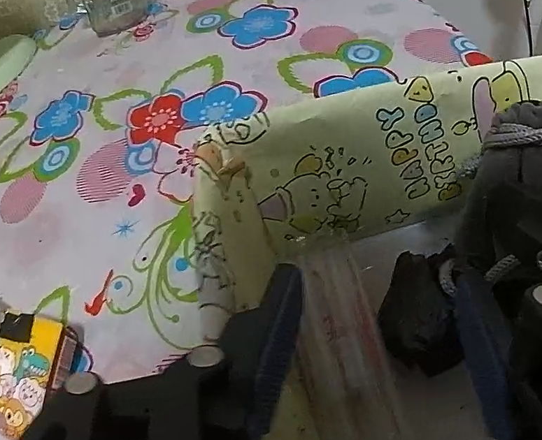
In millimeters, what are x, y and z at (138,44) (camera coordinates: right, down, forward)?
(-159, -189, 443)

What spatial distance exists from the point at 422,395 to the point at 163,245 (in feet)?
0.563

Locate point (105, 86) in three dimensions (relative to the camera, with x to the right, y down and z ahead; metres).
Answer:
(-0.173, -0.127, 0.400)

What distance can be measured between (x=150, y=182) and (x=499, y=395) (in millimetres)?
276

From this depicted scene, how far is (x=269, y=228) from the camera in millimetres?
202

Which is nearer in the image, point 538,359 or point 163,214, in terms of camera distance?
point 538,359

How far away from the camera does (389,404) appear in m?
0.171

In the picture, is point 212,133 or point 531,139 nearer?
point 531,139

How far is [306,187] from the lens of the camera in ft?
0.607

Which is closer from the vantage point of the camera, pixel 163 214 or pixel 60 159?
pixel 163 214

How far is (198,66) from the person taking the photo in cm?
38.6

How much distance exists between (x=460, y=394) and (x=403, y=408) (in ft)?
0.086

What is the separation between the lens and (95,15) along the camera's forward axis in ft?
1.493

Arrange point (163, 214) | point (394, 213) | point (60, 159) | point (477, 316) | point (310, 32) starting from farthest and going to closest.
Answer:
point (310, 32) > point (60, 159) > point (163, 214) > point (394, 213) > point (477, 316)

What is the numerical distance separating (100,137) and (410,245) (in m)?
0.270

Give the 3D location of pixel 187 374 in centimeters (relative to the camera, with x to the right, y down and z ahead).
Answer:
(-1.6, 2.7, 7.3)

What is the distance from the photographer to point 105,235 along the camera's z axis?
27.9cm

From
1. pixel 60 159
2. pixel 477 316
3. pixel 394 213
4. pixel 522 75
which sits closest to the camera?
pixel 477 316

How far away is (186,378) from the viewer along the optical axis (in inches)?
2.83

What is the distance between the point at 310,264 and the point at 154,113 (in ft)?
0.703

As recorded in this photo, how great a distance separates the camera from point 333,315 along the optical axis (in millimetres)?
197

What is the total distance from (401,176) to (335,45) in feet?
0.741

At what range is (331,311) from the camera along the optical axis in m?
0.198
